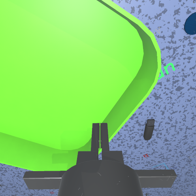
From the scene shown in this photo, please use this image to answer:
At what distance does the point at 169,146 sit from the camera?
0.284 metres

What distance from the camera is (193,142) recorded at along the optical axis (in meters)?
0.278

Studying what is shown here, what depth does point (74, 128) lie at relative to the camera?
0.822ft

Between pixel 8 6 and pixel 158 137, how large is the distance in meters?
0.299

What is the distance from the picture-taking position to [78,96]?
0.215 metres

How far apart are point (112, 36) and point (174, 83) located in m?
0.116

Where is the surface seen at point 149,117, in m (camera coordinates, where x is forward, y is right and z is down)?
(0.242, 0.090, 0.034)

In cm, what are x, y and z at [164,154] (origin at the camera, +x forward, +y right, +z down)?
(29.7, 14.5, 12.2)

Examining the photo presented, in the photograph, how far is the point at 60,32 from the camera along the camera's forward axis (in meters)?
0.168

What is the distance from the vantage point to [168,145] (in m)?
0.281

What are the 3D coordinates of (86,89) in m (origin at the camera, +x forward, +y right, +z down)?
(0.208, -0.017, -0.013)

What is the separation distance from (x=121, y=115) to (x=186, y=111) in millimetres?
129

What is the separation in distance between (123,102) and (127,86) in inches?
1.00

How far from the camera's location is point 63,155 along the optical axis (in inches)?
10.68

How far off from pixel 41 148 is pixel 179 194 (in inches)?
16.64

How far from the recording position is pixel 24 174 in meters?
0.333

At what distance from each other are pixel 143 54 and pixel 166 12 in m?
0.049

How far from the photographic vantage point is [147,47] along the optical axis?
0.156 meters
